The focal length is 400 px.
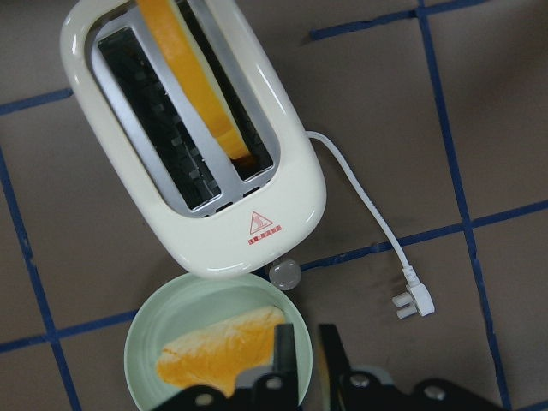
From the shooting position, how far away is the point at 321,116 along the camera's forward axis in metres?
0.43

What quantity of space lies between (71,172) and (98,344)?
0.618ft

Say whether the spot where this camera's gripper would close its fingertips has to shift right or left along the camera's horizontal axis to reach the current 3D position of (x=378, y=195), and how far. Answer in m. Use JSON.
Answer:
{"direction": "right", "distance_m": 0.100}

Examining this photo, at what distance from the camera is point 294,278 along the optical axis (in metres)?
0.30

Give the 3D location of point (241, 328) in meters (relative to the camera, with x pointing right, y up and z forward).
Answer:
(-0.035, -0.123, 0.400)

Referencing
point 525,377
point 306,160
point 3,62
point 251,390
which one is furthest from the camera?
point 525,377

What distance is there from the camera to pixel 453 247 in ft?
1.46

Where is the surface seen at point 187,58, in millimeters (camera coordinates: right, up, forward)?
(-42, 71, 193)

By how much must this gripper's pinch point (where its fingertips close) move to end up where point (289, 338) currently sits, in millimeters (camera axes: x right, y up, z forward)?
(-7, 9, -15)

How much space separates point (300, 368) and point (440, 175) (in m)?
0.26

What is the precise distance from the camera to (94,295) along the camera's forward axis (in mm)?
431

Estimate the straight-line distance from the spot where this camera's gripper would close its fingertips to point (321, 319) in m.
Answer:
0.29

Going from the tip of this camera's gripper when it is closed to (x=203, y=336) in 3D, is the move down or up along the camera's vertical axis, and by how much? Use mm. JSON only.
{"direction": "down", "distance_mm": 75}

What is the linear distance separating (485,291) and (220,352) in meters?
0.30

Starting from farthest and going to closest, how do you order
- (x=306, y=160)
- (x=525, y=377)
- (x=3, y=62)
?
1. (x=525, y=377)
2. (x=3, y=62)
3. (x=306, y=160)

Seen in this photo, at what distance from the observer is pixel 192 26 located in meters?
0.27

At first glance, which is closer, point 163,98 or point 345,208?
point 163,98

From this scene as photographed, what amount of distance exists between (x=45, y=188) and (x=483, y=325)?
1.657ft

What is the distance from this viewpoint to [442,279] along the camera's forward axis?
447 millimetres

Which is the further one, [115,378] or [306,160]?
[115,378]

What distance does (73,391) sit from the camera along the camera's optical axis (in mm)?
436

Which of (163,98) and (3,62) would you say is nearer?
(163,98)

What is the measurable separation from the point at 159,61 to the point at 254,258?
0.490ft

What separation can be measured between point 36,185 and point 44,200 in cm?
1.8

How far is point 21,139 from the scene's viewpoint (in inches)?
16.39

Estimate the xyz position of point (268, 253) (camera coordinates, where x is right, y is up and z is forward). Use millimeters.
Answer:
(-5, -33, 280)

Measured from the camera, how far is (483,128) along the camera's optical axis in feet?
1.44
